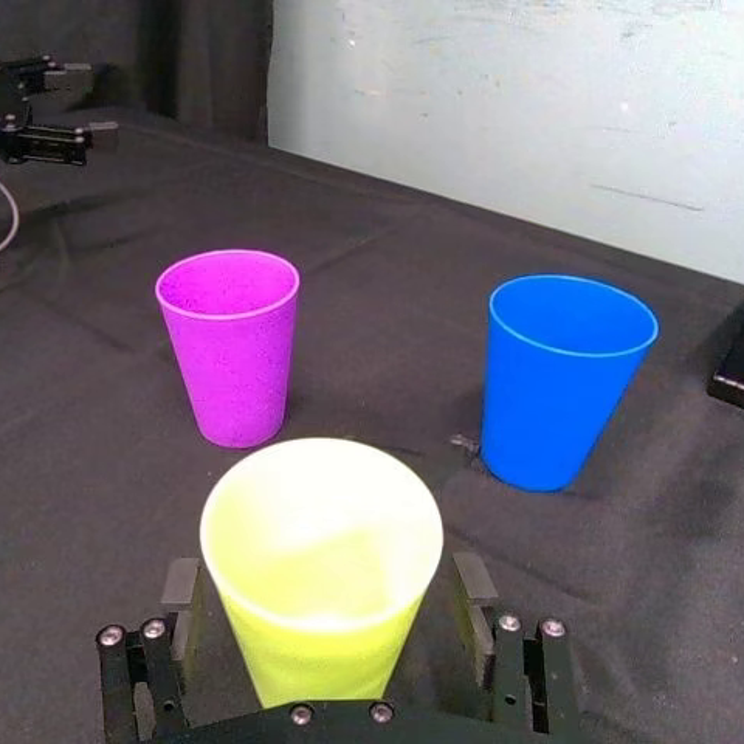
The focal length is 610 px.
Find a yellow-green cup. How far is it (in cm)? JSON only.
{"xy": [324, 564], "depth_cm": 20.0}
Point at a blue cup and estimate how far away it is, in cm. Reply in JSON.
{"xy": [560, 378], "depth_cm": 22.8}
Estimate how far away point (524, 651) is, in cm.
14.8
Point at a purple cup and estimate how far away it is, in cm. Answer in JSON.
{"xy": [230, 343], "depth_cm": 25.4}
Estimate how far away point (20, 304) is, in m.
0.43
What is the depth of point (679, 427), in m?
0.31
